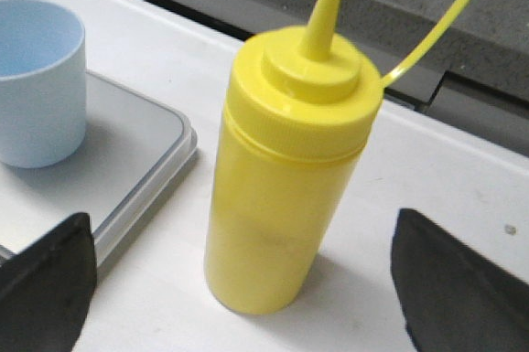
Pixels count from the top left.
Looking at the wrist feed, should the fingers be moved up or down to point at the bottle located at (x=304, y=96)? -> up
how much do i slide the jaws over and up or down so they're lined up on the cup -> 5.6in to the left; 0.6in up
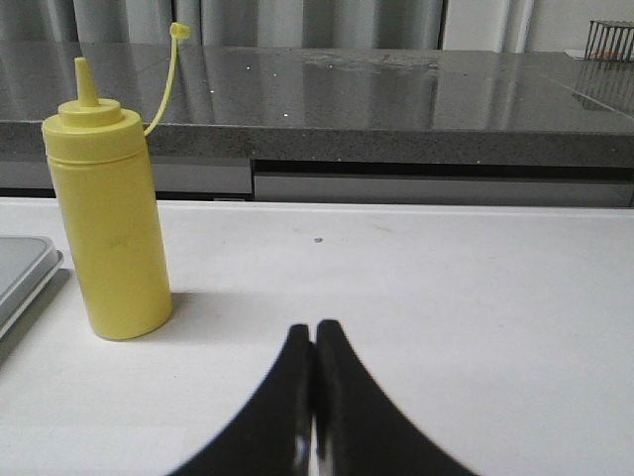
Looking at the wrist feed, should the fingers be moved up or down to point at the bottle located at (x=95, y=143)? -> up
